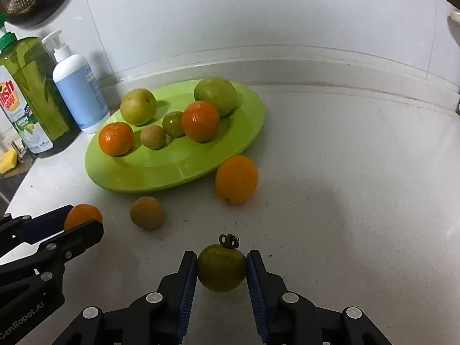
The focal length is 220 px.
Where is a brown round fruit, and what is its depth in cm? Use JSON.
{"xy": [147, 218], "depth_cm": 15.7}
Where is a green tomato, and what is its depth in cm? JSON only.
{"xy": [222, 267], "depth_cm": 10.9}
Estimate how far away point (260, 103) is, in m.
0.225
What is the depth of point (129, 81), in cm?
30.5
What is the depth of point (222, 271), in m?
0.109
